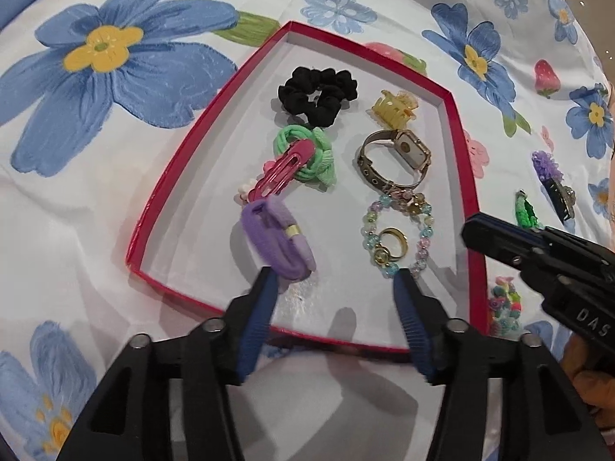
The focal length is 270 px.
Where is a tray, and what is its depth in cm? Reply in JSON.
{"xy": [461, 145], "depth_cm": 24.2}
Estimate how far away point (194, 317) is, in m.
0.112
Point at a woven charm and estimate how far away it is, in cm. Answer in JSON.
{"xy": [526, 210], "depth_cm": 28.8}
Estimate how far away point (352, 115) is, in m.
0.235
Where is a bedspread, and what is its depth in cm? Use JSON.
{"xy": [131, 189], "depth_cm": 12.1}
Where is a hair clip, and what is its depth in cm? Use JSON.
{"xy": [284, 174], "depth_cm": 16.6}
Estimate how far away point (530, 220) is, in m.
0.278
